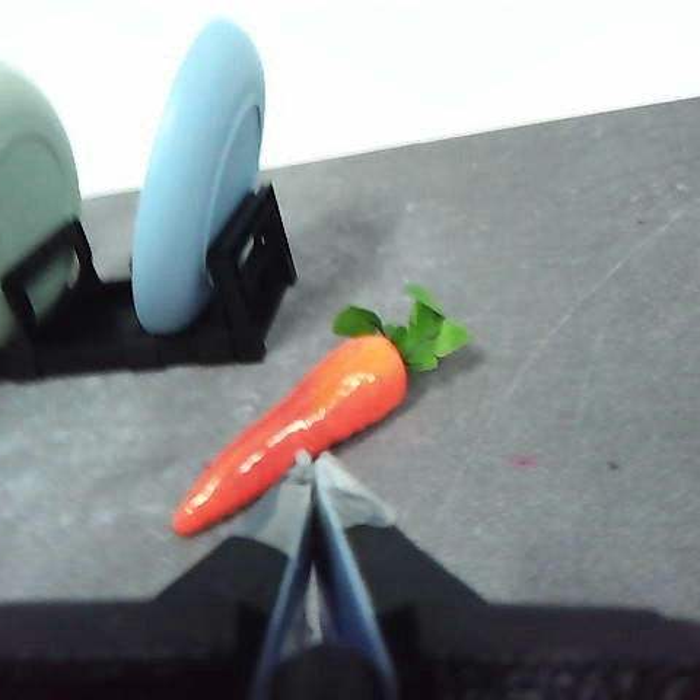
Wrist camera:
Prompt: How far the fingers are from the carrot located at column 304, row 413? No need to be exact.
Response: 187 millimeters

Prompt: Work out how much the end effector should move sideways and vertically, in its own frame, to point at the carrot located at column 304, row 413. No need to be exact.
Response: left 5 millimeters / down 74 millimeters

